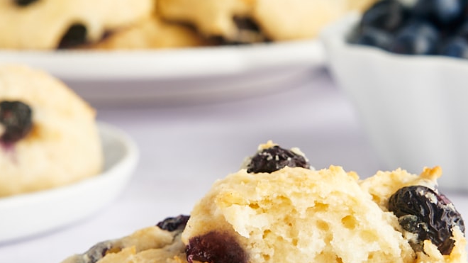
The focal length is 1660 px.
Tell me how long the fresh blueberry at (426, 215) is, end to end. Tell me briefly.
The estimated length of the fresh blueberry at (426, 215) is 1.5 centimetres.

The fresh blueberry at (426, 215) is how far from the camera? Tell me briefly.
Seen from the camera, the fresh blueberry at (426, 215) lies at a depth of 33.1 centimetres.

